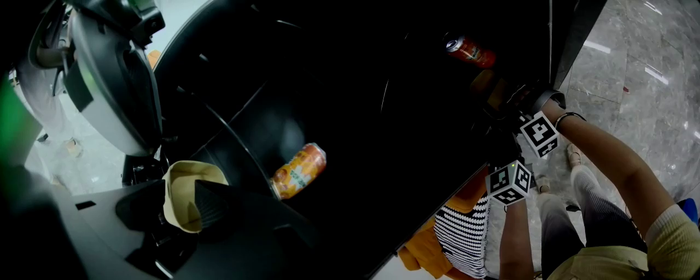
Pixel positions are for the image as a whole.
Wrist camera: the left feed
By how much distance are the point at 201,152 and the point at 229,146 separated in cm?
13.5

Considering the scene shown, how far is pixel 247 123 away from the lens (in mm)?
232

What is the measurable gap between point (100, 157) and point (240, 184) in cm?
82.1

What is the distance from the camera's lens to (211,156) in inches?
13.16

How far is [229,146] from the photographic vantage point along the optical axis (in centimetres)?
27.6

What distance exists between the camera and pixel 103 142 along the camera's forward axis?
549 millimetres

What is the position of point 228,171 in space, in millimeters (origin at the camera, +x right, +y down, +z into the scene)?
(193, 119, 263)

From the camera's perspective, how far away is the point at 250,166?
0.207 m

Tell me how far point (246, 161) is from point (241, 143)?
0.061 m

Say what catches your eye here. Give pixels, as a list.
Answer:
- container [188,170]

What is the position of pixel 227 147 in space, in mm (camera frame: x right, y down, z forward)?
(194, 29, 282)

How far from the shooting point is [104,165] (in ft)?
1.508

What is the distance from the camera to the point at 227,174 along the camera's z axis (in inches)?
10.44

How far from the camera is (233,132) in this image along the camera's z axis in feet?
0.885
